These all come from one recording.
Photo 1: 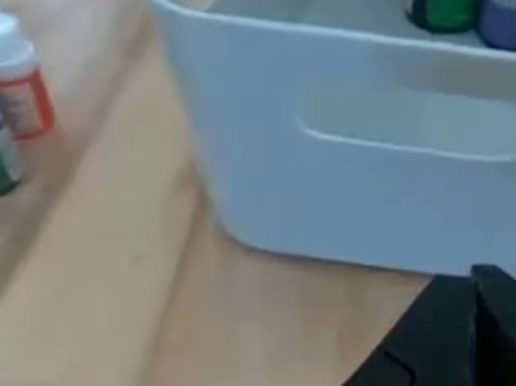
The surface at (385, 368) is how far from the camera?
2.7 inches.
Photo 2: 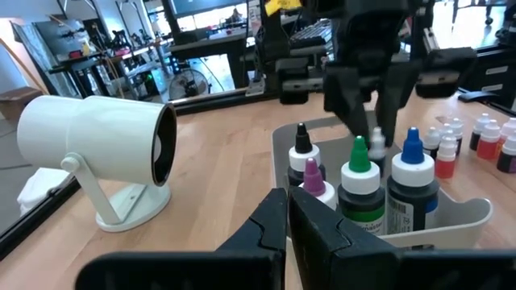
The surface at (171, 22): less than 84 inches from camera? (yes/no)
Yes.
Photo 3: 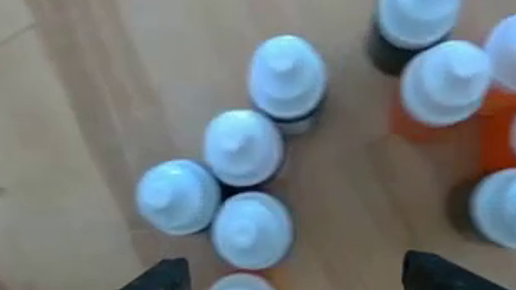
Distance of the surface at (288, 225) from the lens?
4.6 inches.
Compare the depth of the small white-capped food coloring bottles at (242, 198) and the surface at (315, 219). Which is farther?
The surface at (315, 219).
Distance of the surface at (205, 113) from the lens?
6.3 inches.
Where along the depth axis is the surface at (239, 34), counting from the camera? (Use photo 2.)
42.3 inches.
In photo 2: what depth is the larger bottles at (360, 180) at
7.4 inches.
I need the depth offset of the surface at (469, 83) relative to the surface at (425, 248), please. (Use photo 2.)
19.3 inches.
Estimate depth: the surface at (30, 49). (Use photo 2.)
157.0 inches.
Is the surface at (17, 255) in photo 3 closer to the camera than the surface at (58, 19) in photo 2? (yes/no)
Yes.
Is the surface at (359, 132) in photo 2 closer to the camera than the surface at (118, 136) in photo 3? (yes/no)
No.
